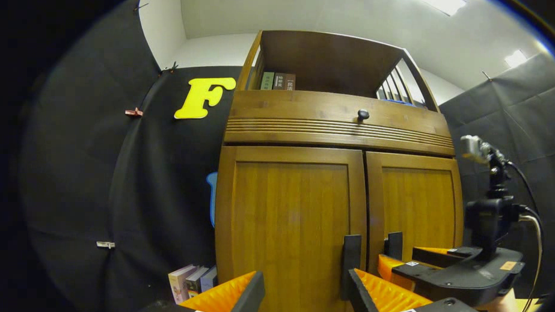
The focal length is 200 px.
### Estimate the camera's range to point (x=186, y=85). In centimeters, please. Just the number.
96.7

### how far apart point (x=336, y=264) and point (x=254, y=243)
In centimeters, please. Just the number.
15.5

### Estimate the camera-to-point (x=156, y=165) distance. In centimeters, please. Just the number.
77.8

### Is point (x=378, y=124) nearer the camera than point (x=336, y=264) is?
Nope.

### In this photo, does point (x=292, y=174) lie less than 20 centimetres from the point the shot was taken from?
Nope.

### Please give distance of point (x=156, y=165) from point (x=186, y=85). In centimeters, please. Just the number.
54.5

